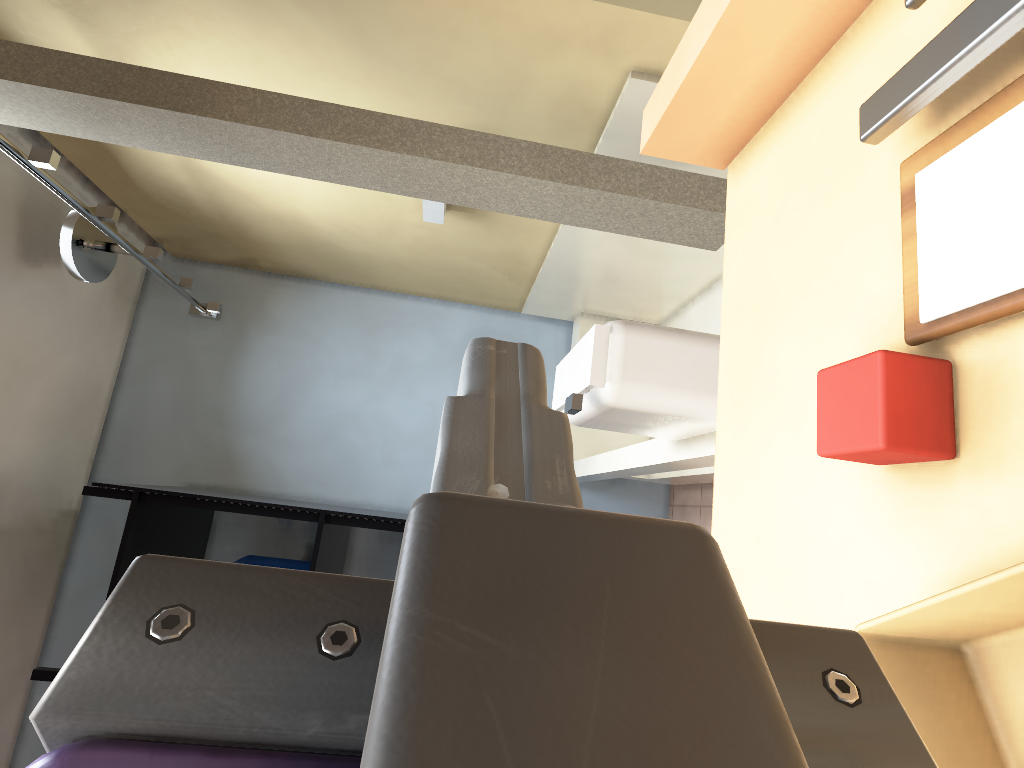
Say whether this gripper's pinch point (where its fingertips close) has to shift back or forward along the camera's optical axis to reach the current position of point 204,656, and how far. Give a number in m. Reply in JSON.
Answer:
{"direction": "back", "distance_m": 0.099}

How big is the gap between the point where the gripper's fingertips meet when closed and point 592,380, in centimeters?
92.5

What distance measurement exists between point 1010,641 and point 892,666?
0.046m

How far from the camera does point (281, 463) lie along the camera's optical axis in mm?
2633

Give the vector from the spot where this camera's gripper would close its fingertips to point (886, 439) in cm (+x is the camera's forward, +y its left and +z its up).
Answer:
(11.1, -18.0, -2.6)

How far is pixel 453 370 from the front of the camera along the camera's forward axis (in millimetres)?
2824

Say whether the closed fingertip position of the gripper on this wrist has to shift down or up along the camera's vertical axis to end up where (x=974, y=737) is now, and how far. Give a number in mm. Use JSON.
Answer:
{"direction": "down", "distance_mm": 143}

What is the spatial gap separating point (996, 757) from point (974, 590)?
8.9 centimetres

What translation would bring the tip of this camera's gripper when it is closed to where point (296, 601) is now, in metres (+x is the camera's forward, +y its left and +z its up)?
(-0.092, 0.021, -0.025)

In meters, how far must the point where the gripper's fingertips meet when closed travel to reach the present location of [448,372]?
2.679

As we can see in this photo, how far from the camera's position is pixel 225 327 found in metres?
2.721

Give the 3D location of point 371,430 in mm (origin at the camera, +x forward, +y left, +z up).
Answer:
(2715, 666, -220)

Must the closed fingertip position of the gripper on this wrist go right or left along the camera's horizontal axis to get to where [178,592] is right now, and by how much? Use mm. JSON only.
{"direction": "left", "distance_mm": 34}

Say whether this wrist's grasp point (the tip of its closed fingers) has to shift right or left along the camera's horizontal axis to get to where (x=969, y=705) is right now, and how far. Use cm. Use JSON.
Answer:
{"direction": "right", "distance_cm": 19.5}

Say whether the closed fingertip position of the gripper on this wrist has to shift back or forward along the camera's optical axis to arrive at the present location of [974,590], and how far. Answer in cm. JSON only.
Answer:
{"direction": "forward", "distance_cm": 4.1}

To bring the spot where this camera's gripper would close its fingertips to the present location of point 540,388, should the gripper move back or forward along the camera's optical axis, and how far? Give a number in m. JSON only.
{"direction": "back", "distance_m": 0.024}

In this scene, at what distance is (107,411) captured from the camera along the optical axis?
2.579 metres

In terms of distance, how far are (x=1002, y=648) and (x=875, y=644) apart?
1.86 inches

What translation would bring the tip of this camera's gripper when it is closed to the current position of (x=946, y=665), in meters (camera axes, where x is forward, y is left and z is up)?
(0.089, -0.192, -0.122)

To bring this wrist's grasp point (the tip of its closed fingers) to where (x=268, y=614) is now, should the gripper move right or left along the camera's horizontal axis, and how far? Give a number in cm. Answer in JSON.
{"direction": "left", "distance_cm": 2.3}
